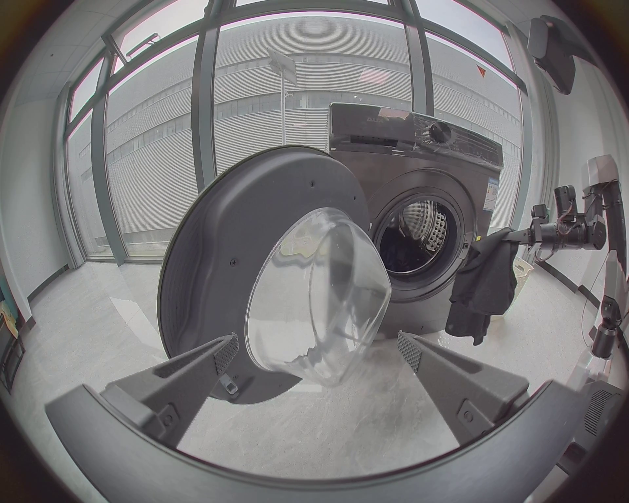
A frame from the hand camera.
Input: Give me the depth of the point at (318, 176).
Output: 20.6 centimetres
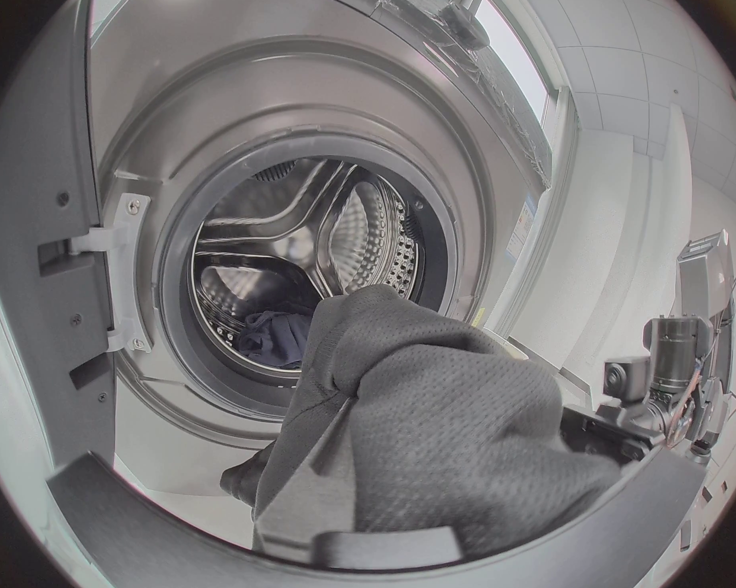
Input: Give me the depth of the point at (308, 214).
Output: 40.4 centimetres
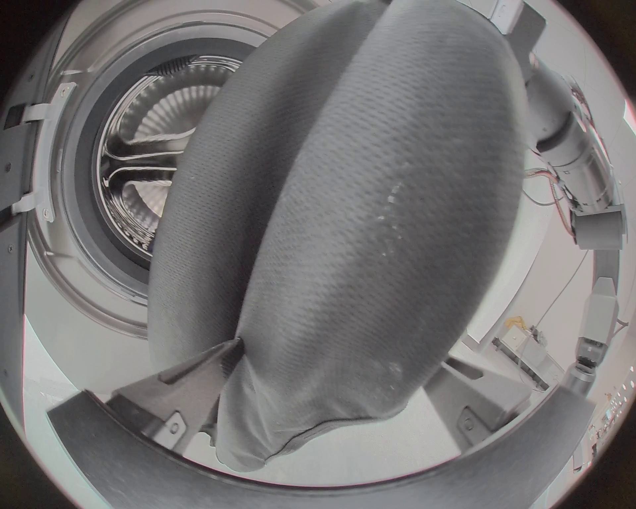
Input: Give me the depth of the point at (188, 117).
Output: 26.0 centimetres
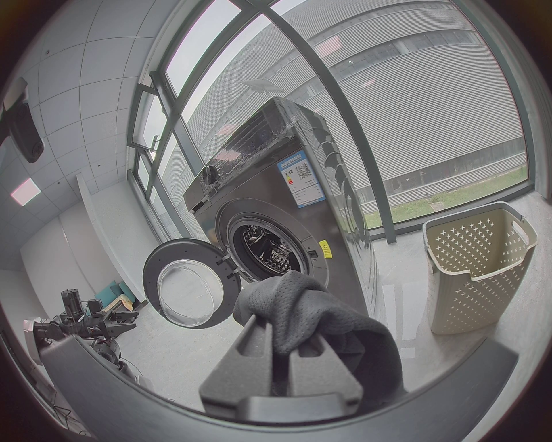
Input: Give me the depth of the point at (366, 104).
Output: 66.7 centimetres
